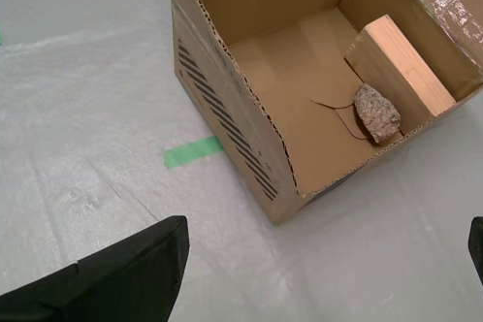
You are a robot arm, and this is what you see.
Question: depth from camera for the wooden block at pixel <383, 57>
[A] 41.7cm
[B] 90.8cm
[C] 197.7cm
Answer: [A] 41.7cm

Question: Depth of the rock at pixel <378, 113> from the viewer?
[A] 21.7cm
[B] 42.9cm
Answer: [B] 42.9cm

Question: The wooden block at pixel <383, 57> — how wide is it in reality?
[A] 5.9cm
[B] 12.7cm
Answer: [A] 5.9cm

Question: In the real world, how long is the rock at pixel <378, 113>?
[A] 6.8cm
[B] 3.4cm
[C] 13.7cm
Answer: [A] 6.8cm

